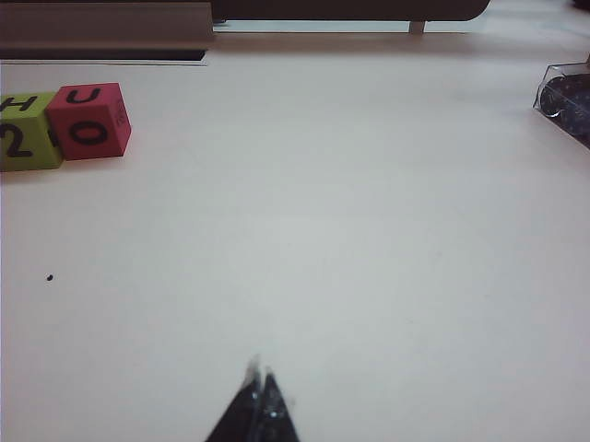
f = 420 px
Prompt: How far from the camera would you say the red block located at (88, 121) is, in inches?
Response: Somewhere near 14.2 inches.

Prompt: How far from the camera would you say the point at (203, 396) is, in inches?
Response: Somewhere near 8.1 inches.

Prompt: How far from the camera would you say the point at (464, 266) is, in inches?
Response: Somewhere near 10.8 inches.

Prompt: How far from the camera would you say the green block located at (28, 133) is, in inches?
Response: Somewhere near 13.7 inches.

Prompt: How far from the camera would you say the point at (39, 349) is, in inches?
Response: Somewhere near 9.0 inches.

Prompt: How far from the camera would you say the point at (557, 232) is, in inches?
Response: Somewhere near 11.9 inches.

